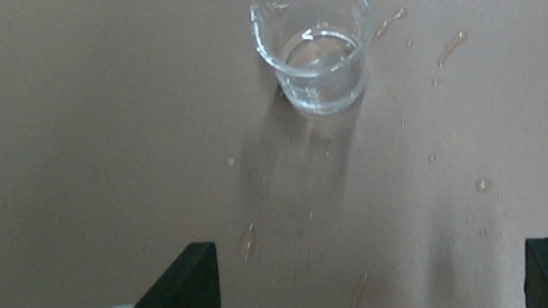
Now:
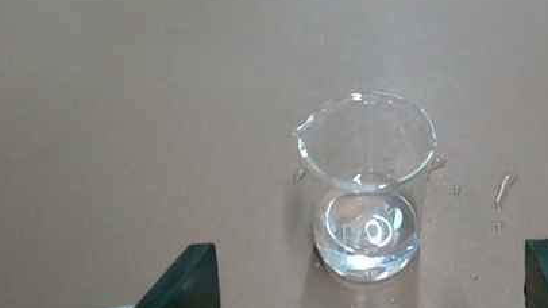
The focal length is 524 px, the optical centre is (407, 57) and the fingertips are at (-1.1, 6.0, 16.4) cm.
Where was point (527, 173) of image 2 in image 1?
[476, 32]
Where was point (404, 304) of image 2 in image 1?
[342, 135]
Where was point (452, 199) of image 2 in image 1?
[404, 50]
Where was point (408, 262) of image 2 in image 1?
[351, 104]
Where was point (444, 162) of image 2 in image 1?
[406, 13]
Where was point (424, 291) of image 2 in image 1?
[360, 127]
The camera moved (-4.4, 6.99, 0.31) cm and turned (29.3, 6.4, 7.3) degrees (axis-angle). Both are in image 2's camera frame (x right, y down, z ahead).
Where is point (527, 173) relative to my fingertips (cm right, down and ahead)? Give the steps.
Match in image 1: (476, 32)
Lens distortion: small
With the camera's turn undone = (476, 32) rotated by (-29.3, -6.4, -7.3) degrees = (435, 311)
Shift in y = 311 − 173 = 138 px
Pixels from centre = 311 − 57 = 254 px
Depth = (focal length × move down − pixels from centre × move ahead) / shift = (524 × 6.99 − 254 × 0.31) / 138 = (3662.76 − 78.74) / 138 = 3584.02 / 138 = 26.0 cm
Right of the camera = (x − centre x) × depth / focal length = (527 − 407) × 26.0 / 524 = 6.0 cm
Down from the camera = (y − centre y) × depth / focal length = (173 − 57) × 26.0 / 524 = 5.8 cm
From the fingertips = (right, down, depth) − fingertips = (6.0, 5.8, 26.0) − (-1.1, 6.0, 16.4) = (7.1, -0.2, 9.6) cm
Between the fingers? no
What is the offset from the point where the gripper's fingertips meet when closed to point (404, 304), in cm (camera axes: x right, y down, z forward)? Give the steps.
Match in image 1: (342, 135)
Lens distortion: small
With the camera's turn undone = (342, 135) rotated by (-29.3, -6.4, -7.3) degrees = (289, 484)
Shift in y = 484 − 304 = 180 px
Pixels from centre = 484 − 57 = 427 px
Depth = (focal length × move down − pixels from centre × move ahead) / shift = (524 × 6.99 − 427 × 0.31) / 180 = (3662.76 − 132.37) / 180 = 3530.39 / 180 = 19.6 cm
Right of the camera = (x − centre x) × depth / focal length = (404 − 407) × 19.6 / 524 = -0.1 cm
Down from the camera = (y − centre y) × depth / focal length = (304 − 57) × 19.6 / 524 = 9.2 cm
From the fingertips = (right, down, depth) − fingertips = (-0.1, 9.2, 19.6) − (-1.1, 6.0, 16.4) = (1.0, 3.2, 3.2) cm
Between the fingers? no
